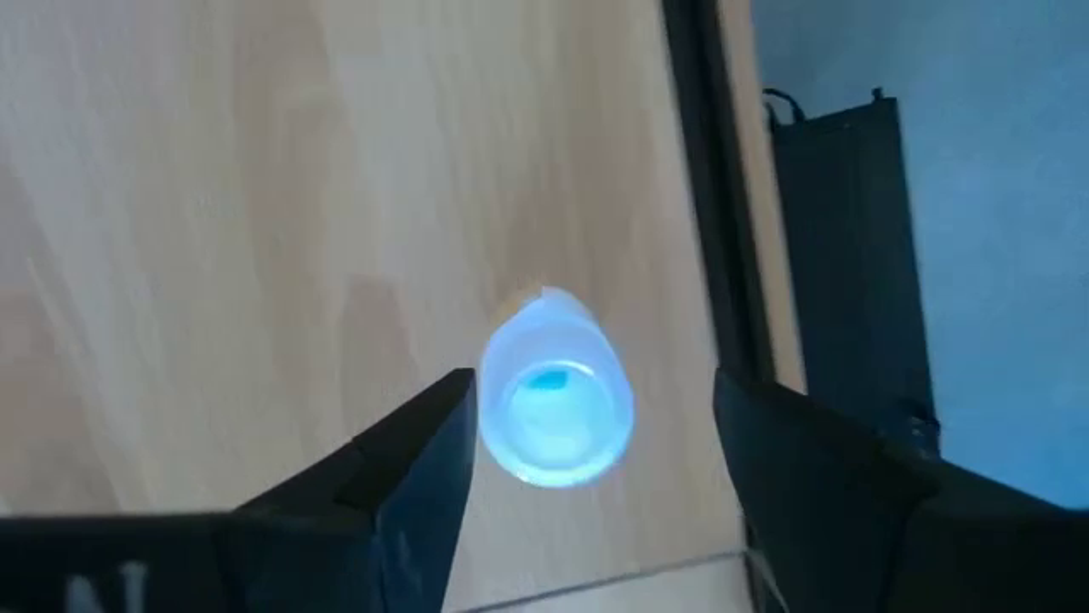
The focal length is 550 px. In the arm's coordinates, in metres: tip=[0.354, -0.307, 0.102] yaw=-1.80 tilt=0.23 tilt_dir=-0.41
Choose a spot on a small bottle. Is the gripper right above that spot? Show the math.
Small bottle: pixel (553, 389)
Where the gripper would land: (595, 391)
Gap right in the picture ~ -0.008 m
Gap up in the picture ~ -0.001 m
Picture right, in the arm's axes = (cos(yaw), sin(yaw)) = (cos(-1.80), sin(-1.80)) = (-0.227, -0.974)
Picture up, in the arm's axes = (-sin(yaw), cos(yaw)) = (0.974, -0.227)
Move = gap right * picture right + gap up * picture up = -0.008 * (-0.227, -0.974) + (-0.001) * (0.974, -0.227) = (0.001, 0.008) m
Target = tip + move = (0.354, -0.307) + (0.001, 0.008) = (0.355, -0.299) m
Length of the move = sqrt(0.001**2 + 0.008**2) = 0.008 m
Lined up (within 0.02 m)? 0.008 < 0.02, so yes
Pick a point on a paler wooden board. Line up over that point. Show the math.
Paler wooden board: pixel (303, 172)
Where the gripper would land: (595, 391)
Gap right in the picture ~ -0.077 m
Gap up in the picture ~ 0.048 m
Picture right, in the arm's axes = (cos(yaw), sin(yaw)) = (cos(-1.80), sin(-1.80)) = (-0.227, -0.974)
Picture up, in the arm's axes = (-sin(yaw), cos(yaw)) = (0.974, -0.227)
Move = gap right * picture right + gap up * picture up = -0.077 * (-0.227, -0.974) + 0.048 * (0.974, -0.227) = (0.064, 0.064) m
Target = tip + move = (0.354, -0.307) + (0.064, 0.064) = (0.418, -0.243) m
Length of the move = sqrt(0.064**2 + 0.064**2) = 0.091 m
Lined up before moving (within 0.02 m)? 0.091 >= 0.02, so no
